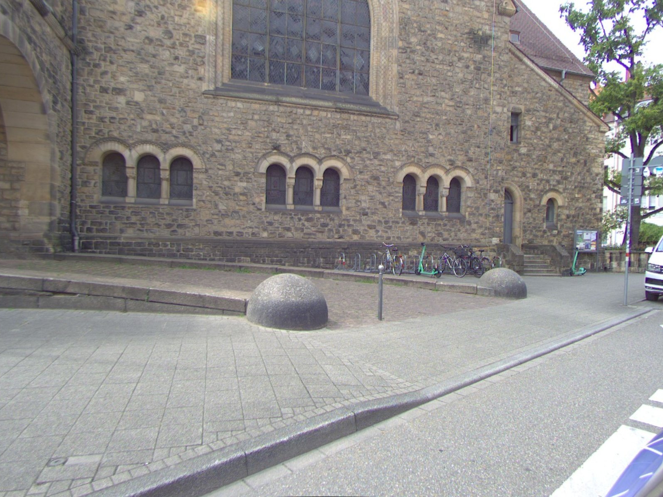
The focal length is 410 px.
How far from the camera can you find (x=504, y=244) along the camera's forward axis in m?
16.7

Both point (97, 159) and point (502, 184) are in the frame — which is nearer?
point (97, 159)

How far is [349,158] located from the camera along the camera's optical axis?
15.3 meters

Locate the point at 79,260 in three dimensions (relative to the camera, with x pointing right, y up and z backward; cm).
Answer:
(-697, -32, -1133)

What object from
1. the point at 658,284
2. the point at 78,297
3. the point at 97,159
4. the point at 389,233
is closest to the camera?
the point at 78,297

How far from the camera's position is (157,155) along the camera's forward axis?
1340cm

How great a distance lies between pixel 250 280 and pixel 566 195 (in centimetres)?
1614

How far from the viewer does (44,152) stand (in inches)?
434

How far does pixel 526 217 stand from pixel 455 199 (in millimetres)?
4224

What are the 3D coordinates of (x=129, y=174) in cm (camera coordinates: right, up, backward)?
(-653, 231, -1323)

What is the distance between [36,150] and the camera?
36.0ft

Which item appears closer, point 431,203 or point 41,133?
point 41,133

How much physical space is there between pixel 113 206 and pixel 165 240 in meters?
1.87

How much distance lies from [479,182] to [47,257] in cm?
1522

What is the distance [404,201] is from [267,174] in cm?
549

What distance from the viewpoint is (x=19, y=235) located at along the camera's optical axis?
35.6 ft

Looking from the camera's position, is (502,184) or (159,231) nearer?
(159,231)

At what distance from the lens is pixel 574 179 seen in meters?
19.5

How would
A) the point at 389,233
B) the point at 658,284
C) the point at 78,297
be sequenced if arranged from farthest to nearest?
1. the point at 389,233
2. the point at 658,284
3. the point at 78,297

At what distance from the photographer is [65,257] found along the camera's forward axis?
11.2m

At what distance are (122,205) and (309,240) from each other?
6231 millimetres

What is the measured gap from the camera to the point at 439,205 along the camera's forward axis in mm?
16724

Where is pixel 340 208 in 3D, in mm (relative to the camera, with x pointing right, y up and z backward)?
(357, 1451, -15477)
